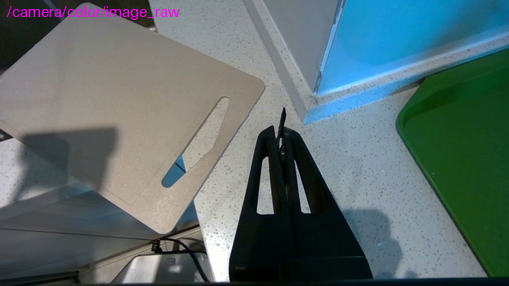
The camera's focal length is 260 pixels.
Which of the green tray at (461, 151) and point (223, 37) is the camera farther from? Point (223, 37).
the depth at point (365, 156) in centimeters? About 35 centimeters.
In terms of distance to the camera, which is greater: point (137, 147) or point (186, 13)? Point (186, 13).
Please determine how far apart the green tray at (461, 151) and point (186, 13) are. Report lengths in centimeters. About 49 centimeters.
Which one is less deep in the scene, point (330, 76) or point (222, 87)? Point (330, 76).
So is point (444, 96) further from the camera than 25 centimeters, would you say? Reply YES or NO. YES.
